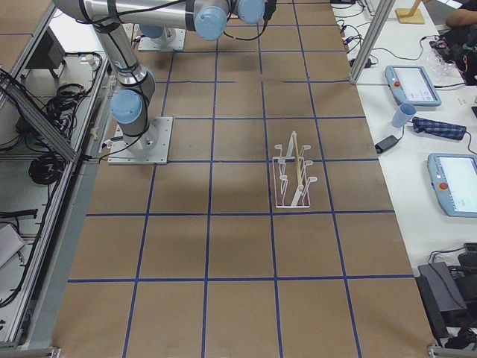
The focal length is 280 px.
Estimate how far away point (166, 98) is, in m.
1.361
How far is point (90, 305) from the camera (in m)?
0.907
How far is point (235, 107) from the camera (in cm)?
133.2
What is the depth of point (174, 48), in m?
1.531
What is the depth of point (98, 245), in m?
1.004
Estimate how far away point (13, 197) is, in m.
1.823
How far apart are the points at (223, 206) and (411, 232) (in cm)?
75.5
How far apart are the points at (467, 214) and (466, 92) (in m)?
0.757
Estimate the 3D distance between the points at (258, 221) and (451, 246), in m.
0.755
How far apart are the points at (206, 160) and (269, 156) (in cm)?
27.0
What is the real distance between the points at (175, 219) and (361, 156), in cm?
82.2
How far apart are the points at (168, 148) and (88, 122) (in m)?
1.333
